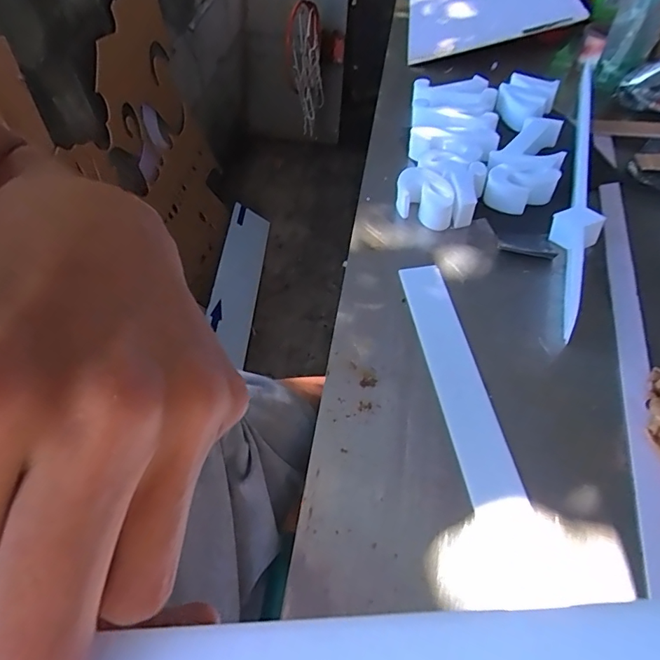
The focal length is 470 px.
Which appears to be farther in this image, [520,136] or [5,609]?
[520,136]

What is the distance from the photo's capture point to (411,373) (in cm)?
50.6

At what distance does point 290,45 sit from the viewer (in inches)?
73.75

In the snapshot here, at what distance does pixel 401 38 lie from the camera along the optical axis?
1107mm

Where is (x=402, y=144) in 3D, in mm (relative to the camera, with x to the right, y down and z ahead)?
(117, -299, 761)

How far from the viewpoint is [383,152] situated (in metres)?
0.762

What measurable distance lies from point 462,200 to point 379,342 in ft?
0.769

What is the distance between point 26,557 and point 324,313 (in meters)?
1.493

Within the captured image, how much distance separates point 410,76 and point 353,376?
2.356 ft

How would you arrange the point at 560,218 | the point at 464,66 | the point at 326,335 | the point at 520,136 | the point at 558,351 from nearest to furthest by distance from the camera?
the point at 558,351
the point at 560,218
the point at 520,136
the point at 464,66
the point at 326,335

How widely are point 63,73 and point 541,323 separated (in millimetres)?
1180

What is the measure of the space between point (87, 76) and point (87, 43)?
8.0 centimetres

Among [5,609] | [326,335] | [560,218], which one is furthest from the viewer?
[326,335]

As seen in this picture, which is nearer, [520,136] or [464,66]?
[520,136]

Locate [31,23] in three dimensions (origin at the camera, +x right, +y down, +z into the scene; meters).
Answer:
(-0.614, -0.630, 0.968)

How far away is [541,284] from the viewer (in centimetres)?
57.6

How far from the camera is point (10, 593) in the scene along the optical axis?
0.245 ft

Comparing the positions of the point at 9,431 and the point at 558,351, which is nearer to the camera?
the point at 9,431

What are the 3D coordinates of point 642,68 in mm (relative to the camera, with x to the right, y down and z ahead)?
(510, -426, 767)

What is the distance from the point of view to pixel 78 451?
0.082 metres

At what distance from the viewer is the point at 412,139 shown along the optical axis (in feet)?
2.416

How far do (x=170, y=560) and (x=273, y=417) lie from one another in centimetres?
39.8

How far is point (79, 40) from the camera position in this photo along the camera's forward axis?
3.727ft
